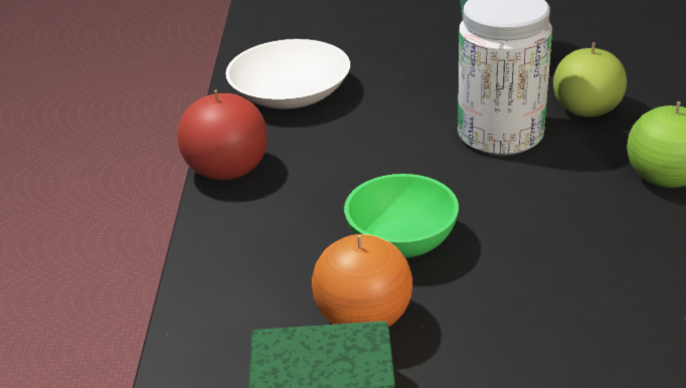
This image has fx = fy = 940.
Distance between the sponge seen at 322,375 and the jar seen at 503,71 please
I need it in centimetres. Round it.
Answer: 33 centimetres
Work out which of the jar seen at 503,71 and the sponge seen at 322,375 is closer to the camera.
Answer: The sponge is closer.
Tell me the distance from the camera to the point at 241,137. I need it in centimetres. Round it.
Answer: 79 centimetres, roughly.
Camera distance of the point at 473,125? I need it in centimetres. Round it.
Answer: Looks like 83 centimetres.
